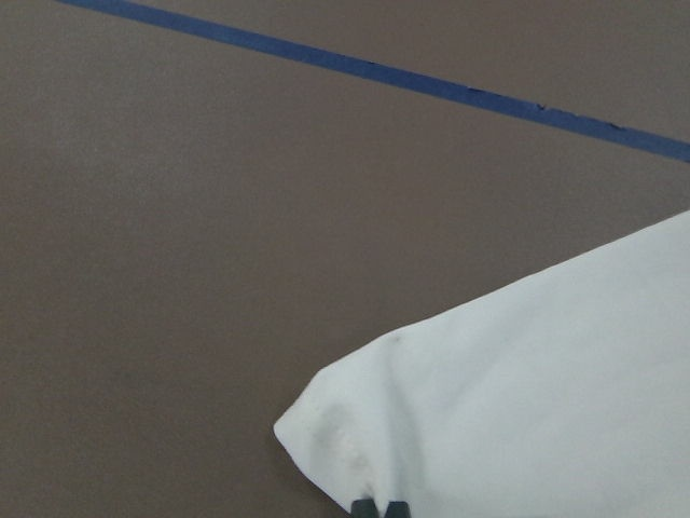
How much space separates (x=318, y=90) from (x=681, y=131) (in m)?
0.158

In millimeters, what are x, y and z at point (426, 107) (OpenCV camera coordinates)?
(35, -67, 218)

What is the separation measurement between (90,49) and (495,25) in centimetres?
18.8

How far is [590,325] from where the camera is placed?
17.9 cm

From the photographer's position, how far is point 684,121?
8.56 inches

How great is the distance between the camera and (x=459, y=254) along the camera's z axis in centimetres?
19.3

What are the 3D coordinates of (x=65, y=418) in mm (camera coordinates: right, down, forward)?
(-95, 53, 169)

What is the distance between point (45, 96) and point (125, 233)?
0.262 feet

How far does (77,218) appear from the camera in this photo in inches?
7.74

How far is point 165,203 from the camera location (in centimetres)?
20.0

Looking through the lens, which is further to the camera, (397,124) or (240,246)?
(397,124)

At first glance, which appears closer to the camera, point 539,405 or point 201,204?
point 539,405

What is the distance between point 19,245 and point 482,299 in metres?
0.176

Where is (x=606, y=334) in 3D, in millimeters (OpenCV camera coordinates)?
(93, 26, 178)

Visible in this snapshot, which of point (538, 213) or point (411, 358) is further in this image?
point (538, 213)

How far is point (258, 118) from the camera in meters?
0.215

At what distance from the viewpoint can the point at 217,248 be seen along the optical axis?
0.193 meters

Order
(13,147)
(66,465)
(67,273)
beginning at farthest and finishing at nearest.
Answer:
(13,147) → (67,273) → (66,465)

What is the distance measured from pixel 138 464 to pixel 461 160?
16.5cm

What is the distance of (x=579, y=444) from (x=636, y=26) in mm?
197

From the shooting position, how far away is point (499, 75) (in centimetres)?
22.5

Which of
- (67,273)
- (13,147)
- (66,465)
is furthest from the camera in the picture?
(13,147)

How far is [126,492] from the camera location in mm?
161
